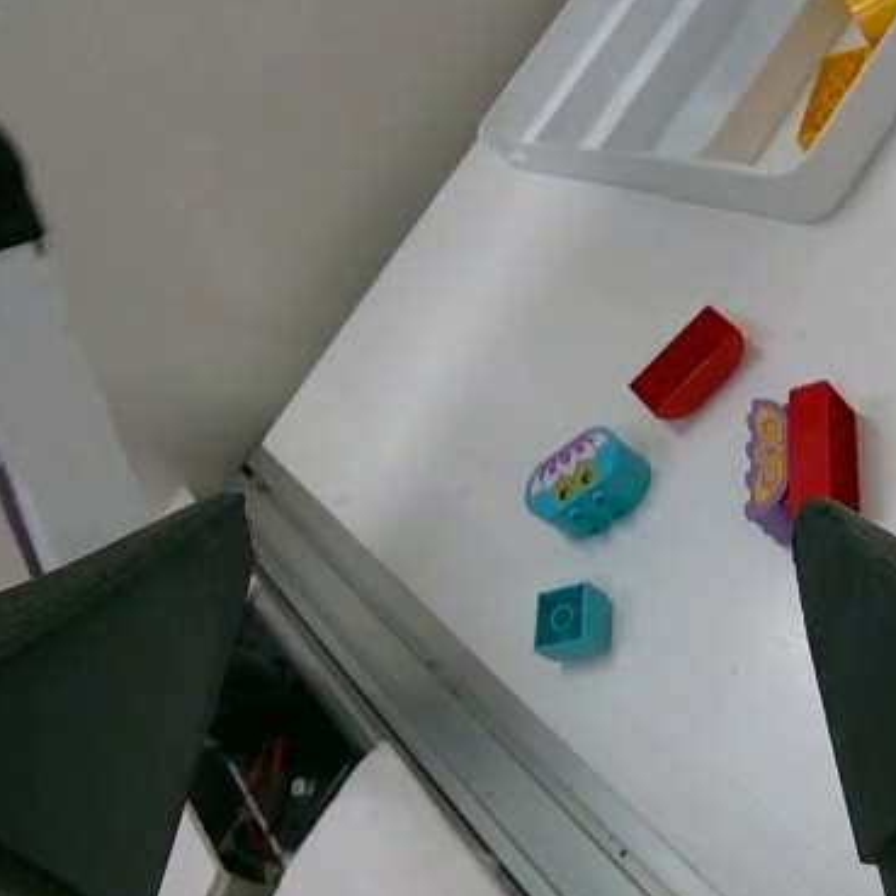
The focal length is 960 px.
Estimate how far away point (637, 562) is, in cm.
48.9
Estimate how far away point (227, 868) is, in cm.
56.4
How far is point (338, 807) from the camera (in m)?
0.521
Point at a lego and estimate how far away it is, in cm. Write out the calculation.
Pixel: (586, 486)
Edge pixels: (549, 523), (625, 447)
Size in pixels = sqrt((625 - 549)**2 + (523 - 447)**2) = 107 px
Actual size ~ 5.7 cm
Distance = focal length * actual size / size in pixels = 960 * 5.7 / 107 = 51.1 cm
